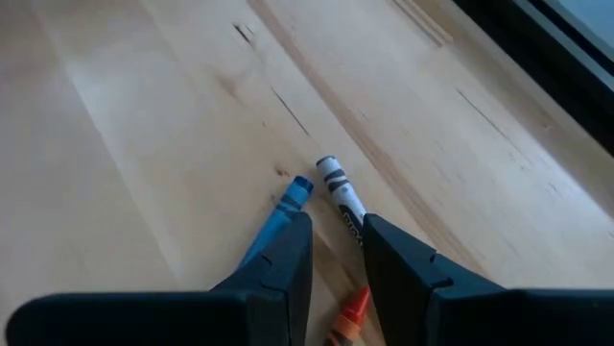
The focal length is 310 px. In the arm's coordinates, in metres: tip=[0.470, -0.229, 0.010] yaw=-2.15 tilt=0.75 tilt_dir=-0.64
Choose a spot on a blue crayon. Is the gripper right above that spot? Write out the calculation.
Blue crayon: at (283, 213)
Spot straight below the gripper: (338, 233)
Error right in the image ≈ -0.021 m
Error up in the image ≈ 0.005 m
Image right, in the arm's axes = (cos(yaw), sin(yaw)) = (cos(-2.15), sin(-2.15)) = (-0.547, -0.837)
Image up, in the arm's axes = (-sin(yaw), cos(yaw)) = (0.837, -0.547)
Move = error right * image right + error up * image up = -0.021 * (-0.547, -0.837) + 0.005 * (0.837, -0.547) = (0.016, 0.015) m
Goal = tip + move = (0.470, -0.229) + (0.016, 0.015) = (0.486, -0.214) m
Length of the move = sqrt(0.016^2 + 0.015^2) = 0.022 m
Lined up (within 0.02 m)? 0.022 >= 0.02, so no
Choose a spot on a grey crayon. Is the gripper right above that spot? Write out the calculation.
Grey crayon: at (340, 192)
Spot straight below the gripper: (338, 233)
Error right in the image ≈ 0.001 m
Error up in the image ≈ 0.014 m
Image right, in the arm's axes = (cos(yaw), sin(yaw)) = (cos(-2.15), sin(-2.15)) = (-0.547, -0.837)
Image up, in the arm's axes = (-sin(yaw), cos(yaw)) = (0.837, -0.547)
Move = error right * image right + error up * image up = 0.001 * (-0.547, -0.837) + 0.014 * (0.837, -0.547) = (0.011, -0.008) m
Goal = tip + move = (0.470, -0.229) + (0.011, -0.008) = (0.481, -0.237) m
Length of the move = sqrt(0.011^2 + (-0.008)^2) = 0.014 m
Lined up (within 0.02 m)? 0.014 < 0.02, so yes
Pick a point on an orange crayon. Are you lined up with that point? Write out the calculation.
Orange crayon: at (347, 315)
Spot straight below the gripper: (338, 233)
Error right in the image ≈ 0.003 m
Error up in the image ≈ -0.029 m
Image right, in the arm's axes = (cos(yaw), sin(yaw)) = (cos(-2.15), sin(-2.15)) = (-0.547, -0.837)
Image up, in the arm's axes = (-sin(yaw), cos(yaw)) = (0.837, -0.547)
Move = error right * image right + error up * image up = 0.003 * (-0.547, -0.837) + (-0.029) * (0.837, -0.547) = (-0.026, 0.013) m
Goal = tip + move = (0.470, -0.229) + (-0.026, 0.013) = (0.444, -0.216) m
Length of the move = sqrt((-0.026)^2 + 0.013^2) = 0.029 m
Lined up (within 0.02 m)? 0.029 >= 0.02, so no
